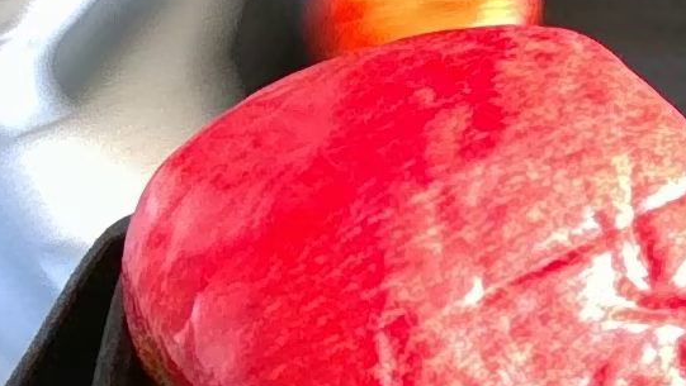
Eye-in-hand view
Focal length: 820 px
Between the spot at pixel (362, 25) and the spot at pixel (36, 42), the nearer to the camera turns out to be the spot at pixel (362, 25).
From the lens, the spot at pixel (138, 160) is about 41.5 centimeters away.
The estimated depth of the spot at pixel (433, 1) from the camera is 33.2 centimeters.
The camera sees the spot at pixel (646, 58) at a depth of 36.4 centimeters.
Measured point to point, the spot at pixel (646, 58) and the spot at pixel (433, 1) are 10.4 centimeters apart.
